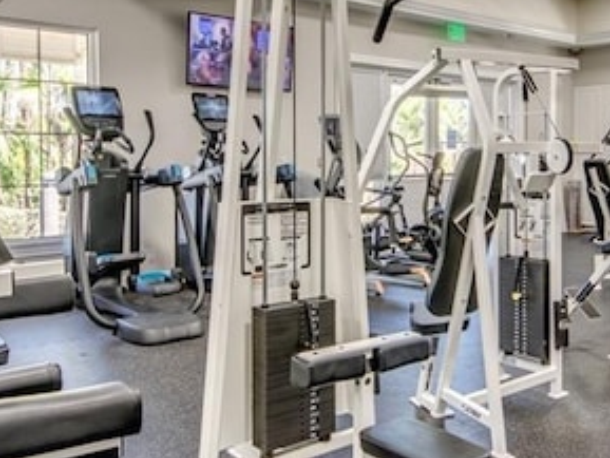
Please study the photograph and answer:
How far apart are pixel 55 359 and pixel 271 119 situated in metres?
2.91

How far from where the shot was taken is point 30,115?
6472 millimetres

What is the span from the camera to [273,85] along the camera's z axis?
2351 mm

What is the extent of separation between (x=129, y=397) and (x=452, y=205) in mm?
1407

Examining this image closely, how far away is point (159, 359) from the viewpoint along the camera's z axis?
4.54 metres

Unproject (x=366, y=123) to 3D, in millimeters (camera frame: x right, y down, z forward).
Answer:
(768, -1300, 8612)

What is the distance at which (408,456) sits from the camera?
2.04 meters

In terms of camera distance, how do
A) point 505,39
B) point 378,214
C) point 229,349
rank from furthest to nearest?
point 505,39, point 378,214, point 229,349

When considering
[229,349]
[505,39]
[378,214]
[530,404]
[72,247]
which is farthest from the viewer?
[505,39]

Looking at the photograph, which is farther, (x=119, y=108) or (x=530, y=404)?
(x=119, y=108)

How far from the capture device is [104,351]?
4.77 metres

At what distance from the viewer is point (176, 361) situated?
449 cm

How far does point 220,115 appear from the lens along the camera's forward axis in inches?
246

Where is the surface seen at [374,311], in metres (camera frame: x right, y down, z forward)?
(0.56, 0.63, 5.51)

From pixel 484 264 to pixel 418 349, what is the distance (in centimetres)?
48

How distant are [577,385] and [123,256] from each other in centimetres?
339

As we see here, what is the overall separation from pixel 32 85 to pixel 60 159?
67 cm

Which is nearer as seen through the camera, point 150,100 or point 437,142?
point 150,100

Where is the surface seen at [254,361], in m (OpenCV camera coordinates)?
(-0.16, 0.45, 2.53)

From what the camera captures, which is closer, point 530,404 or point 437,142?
point 530,404

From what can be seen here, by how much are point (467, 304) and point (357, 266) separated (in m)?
0.61

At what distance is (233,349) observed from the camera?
2537 mm

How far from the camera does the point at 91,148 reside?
17.6ft
